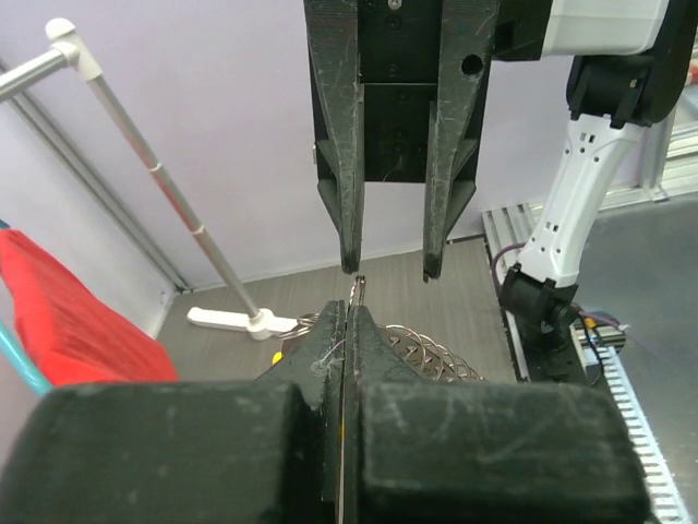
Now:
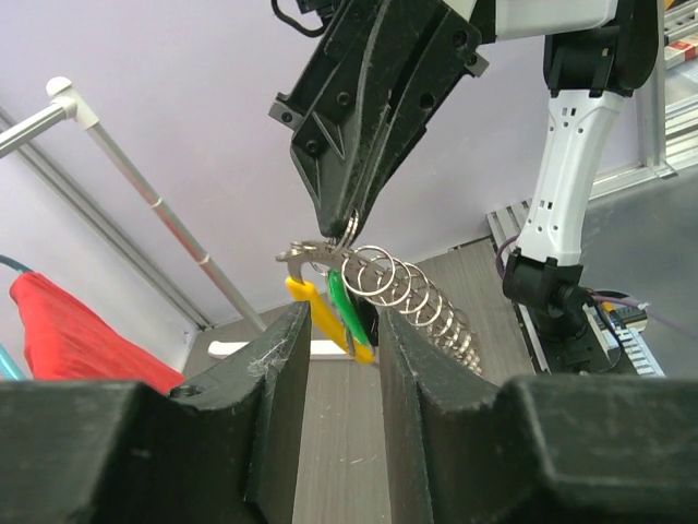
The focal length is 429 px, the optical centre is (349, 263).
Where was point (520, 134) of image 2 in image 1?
[528, 140]
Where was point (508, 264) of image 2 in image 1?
[507, 278]
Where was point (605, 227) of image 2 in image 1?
[596, 243]
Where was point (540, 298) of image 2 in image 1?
[535, 314]
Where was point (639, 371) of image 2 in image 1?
[613, 390]
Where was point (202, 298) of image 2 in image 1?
[183, 261]
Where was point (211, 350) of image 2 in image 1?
[190, 316]
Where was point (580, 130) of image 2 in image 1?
[596, 159]
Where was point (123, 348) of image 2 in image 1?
[110, 317]
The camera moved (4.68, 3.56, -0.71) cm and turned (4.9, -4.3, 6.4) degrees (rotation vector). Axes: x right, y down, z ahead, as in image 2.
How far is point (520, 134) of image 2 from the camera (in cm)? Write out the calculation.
Same point in image 1: (528, 140)
Lens distortion: small
With the camera's turn undone = (528, 140) rotated by (-4.9, 4.3, -6.4) degrees = (549, 154)
Shift in x = 549 - 520 = 29 px
Pixels from centre = 549 - 349 = 200 px
Depth = (focal length * move right - pixels from centre * move ahead) / shift = (429 * 4.68 - 200 * (-0.71)) / 29 = (2007.72 - (-142)) / 29 = 2149.72 / 29 = 74.1 cm
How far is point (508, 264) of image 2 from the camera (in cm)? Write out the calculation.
Same point in image 1: (507, 278)
Lens distortion: small
With the camera's turn undone = (507, 278) rotated by (-4.9, 4.3, -6.4) degrees = (548, 296)
Shift in x = 548 - 508 = 40 px
Pixels from centre = 548 - 349 = 199 px
Depth = (focal length * move right - pixels from centre * move ahead) / shift = (429 * 4.68 - 199 * (-0.71)) / 40 = (2007.72 - (-141.29)) / 40 = 2149.01 / 40 = 53.7 cm
